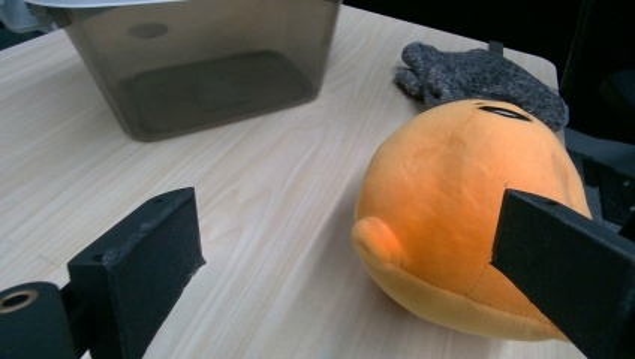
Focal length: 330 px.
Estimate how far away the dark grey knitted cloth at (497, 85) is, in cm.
36.0
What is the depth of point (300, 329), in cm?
19.1
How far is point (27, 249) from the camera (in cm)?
20.9
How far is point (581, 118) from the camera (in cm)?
113.0
